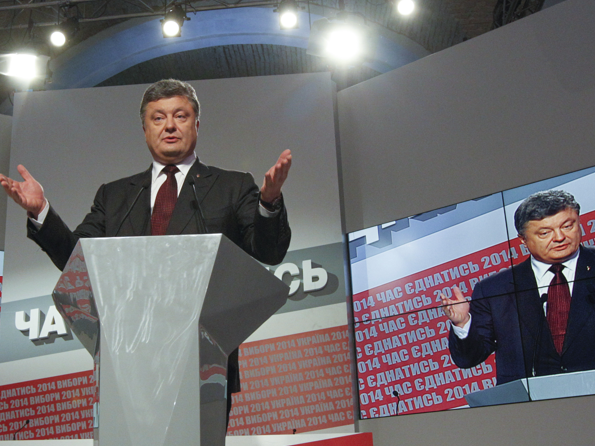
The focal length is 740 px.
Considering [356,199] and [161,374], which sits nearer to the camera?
[161,374]

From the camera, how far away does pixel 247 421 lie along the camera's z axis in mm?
4514

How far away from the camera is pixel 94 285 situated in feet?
3.88

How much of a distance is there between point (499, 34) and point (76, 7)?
369 cm

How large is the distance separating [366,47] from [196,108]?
16.5ft

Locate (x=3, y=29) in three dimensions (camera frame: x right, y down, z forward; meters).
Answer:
(-2.55, -1.69, 6.26)

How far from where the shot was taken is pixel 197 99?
1859 millimetres

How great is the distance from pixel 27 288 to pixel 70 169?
2.90 feet

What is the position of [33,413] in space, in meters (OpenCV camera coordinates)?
(-1.66, 1.21, 4.55)

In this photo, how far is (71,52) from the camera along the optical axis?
25.7 feet

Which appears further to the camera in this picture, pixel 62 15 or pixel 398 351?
pixel 62 15

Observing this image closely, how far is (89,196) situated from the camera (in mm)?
5001

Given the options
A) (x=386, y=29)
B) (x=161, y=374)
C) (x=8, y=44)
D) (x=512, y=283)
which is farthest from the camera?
(x=386, y=29)

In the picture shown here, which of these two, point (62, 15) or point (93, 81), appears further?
point (93, 81)

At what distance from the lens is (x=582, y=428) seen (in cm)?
401

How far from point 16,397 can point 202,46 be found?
446cm

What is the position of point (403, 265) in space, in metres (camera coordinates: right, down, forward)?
(0.67, 0.27, 4.84)

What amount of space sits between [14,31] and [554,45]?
483cm

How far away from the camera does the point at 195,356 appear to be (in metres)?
1.16

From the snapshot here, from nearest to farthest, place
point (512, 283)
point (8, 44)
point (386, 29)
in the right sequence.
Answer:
point (512, 283) → point (8, 44) → point (386, 29)

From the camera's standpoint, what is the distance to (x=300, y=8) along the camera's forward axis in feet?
22.7

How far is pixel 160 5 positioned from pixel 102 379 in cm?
711

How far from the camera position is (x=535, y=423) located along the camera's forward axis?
163 inches
